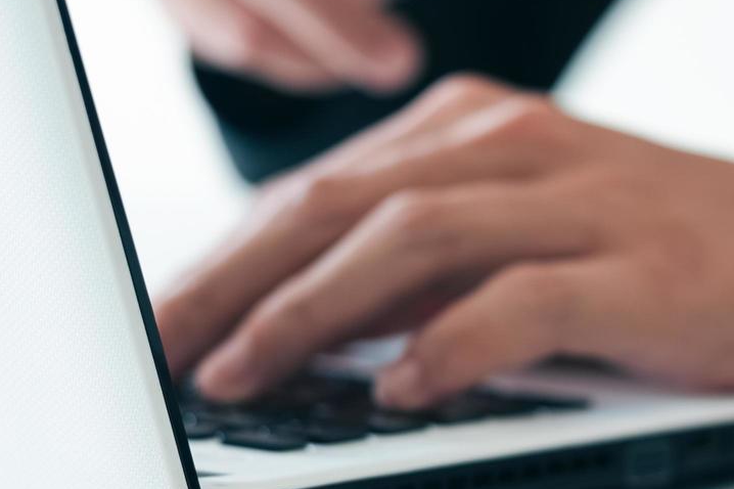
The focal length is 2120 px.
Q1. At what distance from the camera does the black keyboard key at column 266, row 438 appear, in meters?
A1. about 0.418 meters

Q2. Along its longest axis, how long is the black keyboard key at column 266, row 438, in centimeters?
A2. about 1.7 centimeters

